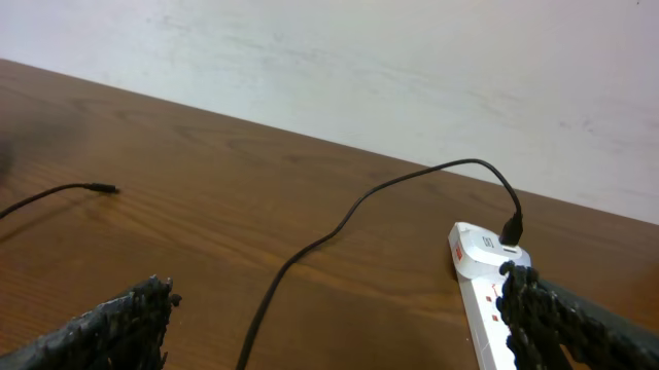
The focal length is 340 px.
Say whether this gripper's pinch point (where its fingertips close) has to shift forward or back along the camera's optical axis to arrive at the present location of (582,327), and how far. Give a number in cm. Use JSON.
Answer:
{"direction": "back", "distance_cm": 3.0}

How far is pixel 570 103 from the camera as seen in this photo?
51.9 centimetres

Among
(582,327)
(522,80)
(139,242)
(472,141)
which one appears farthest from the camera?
(472,141)

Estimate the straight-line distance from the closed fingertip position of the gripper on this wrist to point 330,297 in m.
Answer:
0.227

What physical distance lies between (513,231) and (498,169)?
286mm

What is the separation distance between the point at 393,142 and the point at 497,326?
527 millimetres

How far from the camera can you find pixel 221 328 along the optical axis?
0.263 m

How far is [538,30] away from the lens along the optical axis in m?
0.482

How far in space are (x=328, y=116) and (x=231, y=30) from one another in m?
0.217

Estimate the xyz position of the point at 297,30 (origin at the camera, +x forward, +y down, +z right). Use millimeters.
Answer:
(536, -246, -47)

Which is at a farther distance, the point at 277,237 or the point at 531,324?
the point at 277,237

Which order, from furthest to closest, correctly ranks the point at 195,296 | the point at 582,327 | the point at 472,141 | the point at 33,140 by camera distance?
the point at 472,141 → the point at 33,140 → the point at 195,296 → the point at 582,327

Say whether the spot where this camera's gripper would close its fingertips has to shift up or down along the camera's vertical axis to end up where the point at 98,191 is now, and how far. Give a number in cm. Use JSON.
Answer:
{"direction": "up", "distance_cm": 2.5}

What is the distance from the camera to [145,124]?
54.1 centimetres

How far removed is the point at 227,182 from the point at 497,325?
397 mm

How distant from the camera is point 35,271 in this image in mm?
275

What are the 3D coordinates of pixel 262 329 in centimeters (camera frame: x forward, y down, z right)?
(26.9, 11.8, -5.2)

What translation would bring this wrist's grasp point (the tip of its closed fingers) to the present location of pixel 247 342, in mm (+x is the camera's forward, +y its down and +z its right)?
(162, 89, -61)

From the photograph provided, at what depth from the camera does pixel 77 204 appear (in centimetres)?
35.6

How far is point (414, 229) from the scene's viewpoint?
42.5 cm

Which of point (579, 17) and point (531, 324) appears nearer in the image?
point (531, 324)

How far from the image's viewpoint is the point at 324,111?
59.1 centimetres

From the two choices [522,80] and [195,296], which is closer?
[195,296]

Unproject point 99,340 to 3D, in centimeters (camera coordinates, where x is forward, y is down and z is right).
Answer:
(6.9, 3.3, -4.7)

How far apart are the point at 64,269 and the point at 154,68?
44.6 centimetres

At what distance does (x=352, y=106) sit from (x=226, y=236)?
33.1cm

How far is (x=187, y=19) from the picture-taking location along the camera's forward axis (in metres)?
0.559
